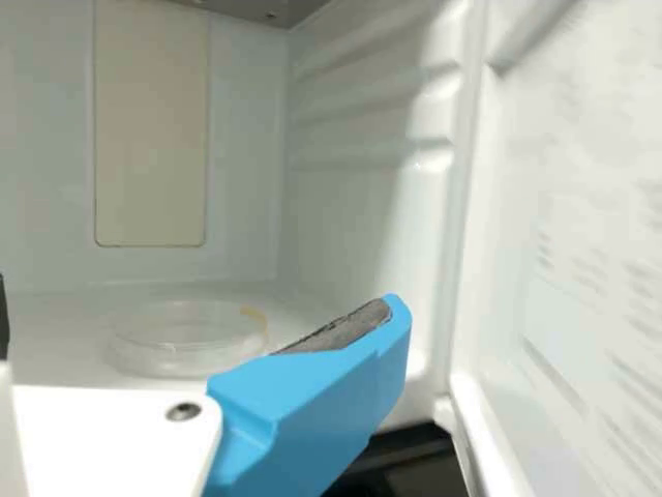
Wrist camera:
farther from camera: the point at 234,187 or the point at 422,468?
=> The point at 234,187 is deeper.
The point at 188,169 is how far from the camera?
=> The point at 188,169 sits about 18.2 inches away.
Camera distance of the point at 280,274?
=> Roughly 19.6 inches.
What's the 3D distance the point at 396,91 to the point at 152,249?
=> ~11.3 inches
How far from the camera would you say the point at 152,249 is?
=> The camera is 18.3 inches from the point at 152,249.
